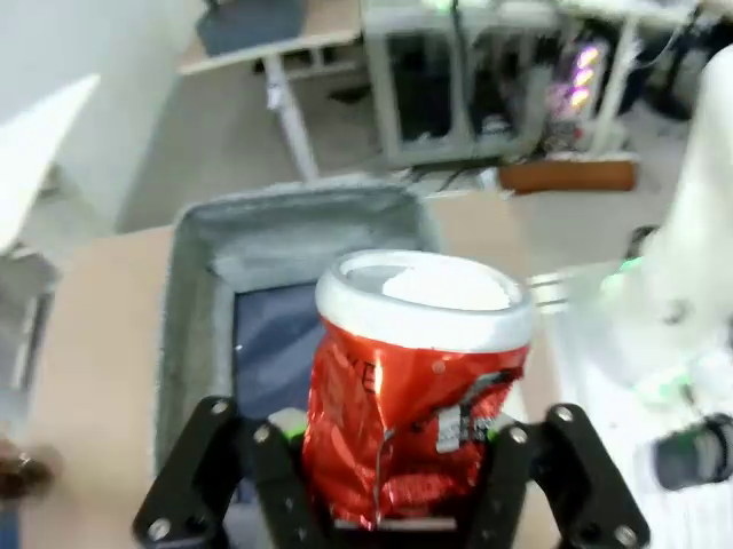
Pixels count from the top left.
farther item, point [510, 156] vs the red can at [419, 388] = Point [510, 156].
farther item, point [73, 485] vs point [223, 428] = Point [73, 485].
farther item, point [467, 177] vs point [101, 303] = Point [467, 177].
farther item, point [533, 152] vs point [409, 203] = Point [533, 152].
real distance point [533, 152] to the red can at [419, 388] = 2.195 metres.
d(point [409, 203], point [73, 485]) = 0.442 metres.
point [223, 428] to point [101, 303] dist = 0.431 metres.
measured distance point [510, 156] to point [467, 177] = 0.275 metres.
